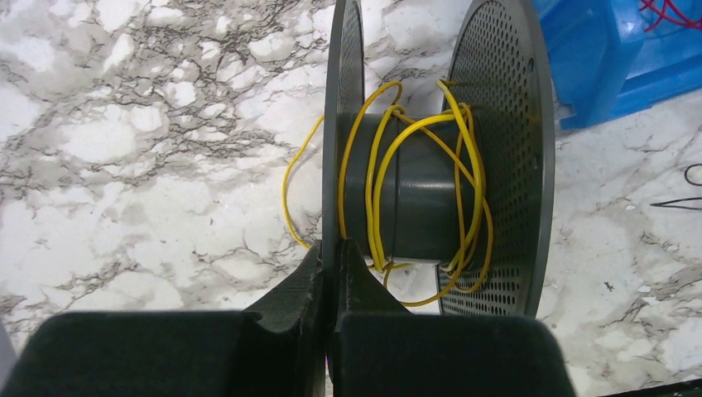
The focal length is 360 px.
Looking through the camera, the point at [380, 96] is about 29 centimetres away.
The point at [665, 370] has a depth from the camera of 29 centimetres.
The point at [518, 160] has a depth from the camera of 12 centimetres.
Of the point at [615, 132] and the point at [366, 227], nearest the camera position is the point at [366, 227].
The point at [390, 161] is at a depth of 15 centimetres.
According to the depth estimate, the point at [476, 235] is 15 centimetres from the camera.
